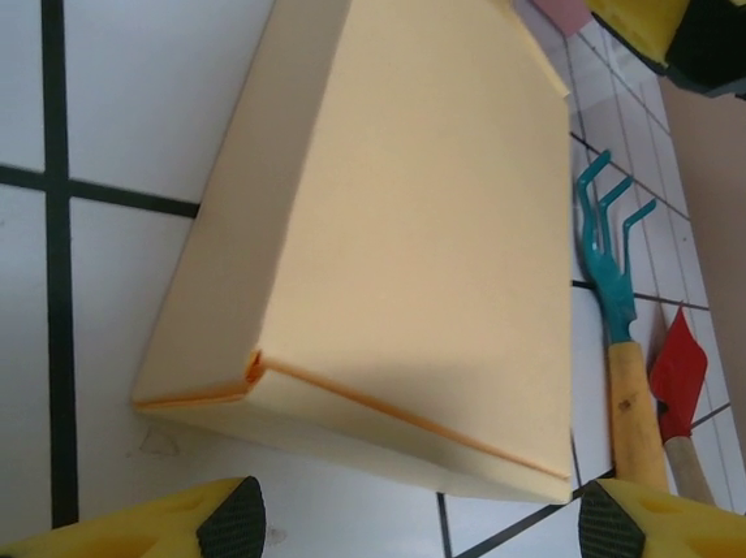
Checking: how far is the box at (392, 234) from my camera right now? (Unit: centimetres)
10.5
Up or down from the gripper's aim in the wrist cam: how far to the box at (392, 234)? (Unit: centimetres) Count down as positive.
-4.0
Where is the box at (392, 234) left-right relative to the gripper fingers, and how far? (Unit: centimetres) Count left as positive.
0.6
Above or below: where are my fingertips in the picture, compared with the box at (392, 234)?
below
